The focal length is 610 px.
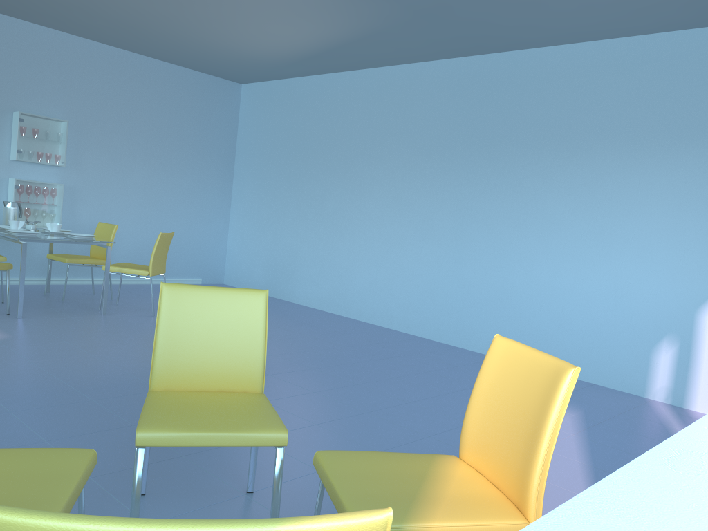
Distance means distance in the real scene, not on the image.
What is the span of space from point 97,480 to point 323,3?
3.59m

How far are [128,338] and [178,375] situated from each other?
249cm

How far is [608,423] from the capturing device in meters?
3.38

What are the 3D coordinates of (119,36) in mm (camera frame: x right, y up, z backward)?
(-2277, 2223, -5948)

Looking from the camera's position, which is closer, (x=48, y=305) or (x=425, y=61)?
(x=48, y=305)

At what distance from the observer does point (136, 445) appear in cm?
153

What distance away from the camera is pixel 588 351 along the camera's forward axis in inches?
171

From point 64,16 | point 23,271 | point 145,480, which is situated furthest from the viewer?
point 64,16

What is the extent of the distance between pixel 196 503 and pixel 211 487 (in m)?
0.12

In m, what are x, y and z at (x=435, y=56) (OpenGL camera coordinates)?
(0.73, 1.87, -5.49)

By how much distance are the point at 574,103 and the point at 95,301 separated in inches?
173

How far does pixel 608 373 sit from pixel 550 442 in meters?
3.29

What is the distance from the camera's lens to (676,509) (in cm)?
58

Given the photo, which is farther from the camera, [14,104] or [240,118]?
[240,118]

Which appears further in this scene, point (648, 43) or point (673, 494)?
point (648, 43)

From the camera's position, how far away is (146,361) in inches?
144

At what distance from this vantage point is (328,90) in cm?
652

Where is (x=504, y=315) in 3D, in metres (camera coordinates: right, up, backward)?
(1.19, -0.40, -4.85)

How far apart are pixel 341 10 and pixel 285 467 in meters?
3.46

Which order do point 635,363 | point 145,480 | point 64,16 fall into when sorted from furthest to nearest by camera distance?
point 64,16 → point 635,363 → point 145,480

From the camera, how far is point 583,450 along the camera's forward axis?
289 centimetres

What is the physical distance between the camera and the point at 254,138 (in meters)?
7.37

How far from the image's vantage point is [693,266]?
3948 mm
